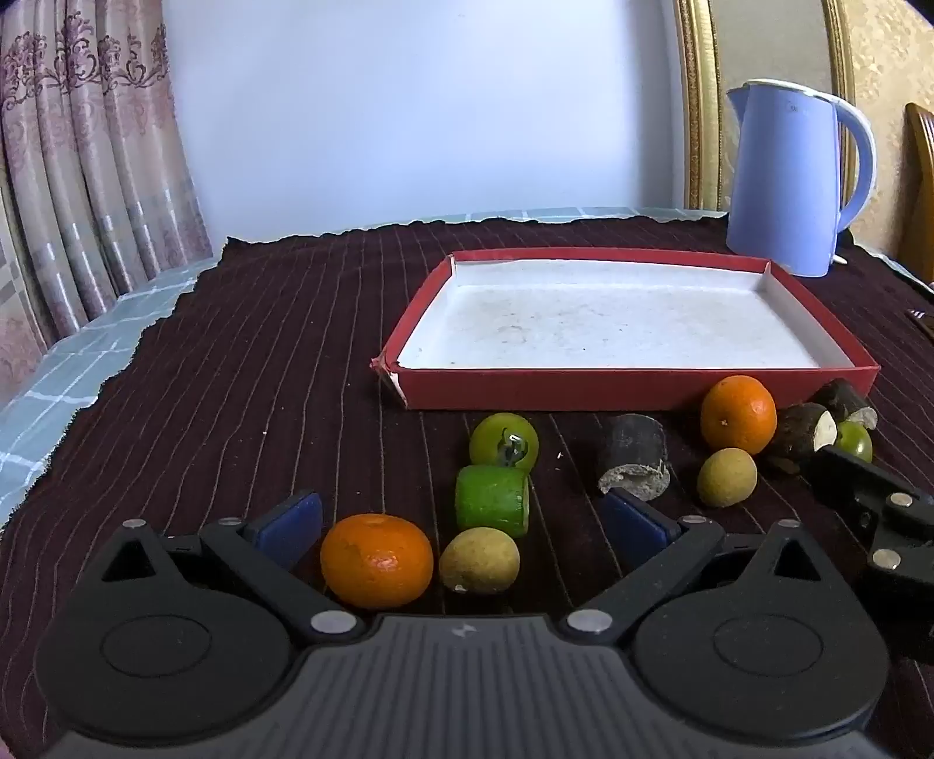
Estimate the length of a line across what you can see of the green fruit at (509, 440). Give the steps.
Actual size ≈ 3.2 cm
Edges: (471, 435), (538, 445)
Apparent size = √((538 - 471)² + (445 - 435)²) = 68 px
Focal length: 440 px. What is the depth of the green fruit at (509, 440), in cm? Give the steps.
Depth = focal length × actual size / apparent size = 440 × 3.2 / 68 = 20.7 cm
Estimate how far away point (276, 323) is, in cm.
39.8
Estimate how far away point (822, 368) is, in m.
0.198
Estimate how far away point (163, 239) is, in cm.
94.4
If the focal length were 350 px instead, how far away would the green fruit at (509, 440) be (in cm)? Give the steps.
Depth = focal length × actual size / apparent size = 350 × 3.2 / 68 = 16.5 cm
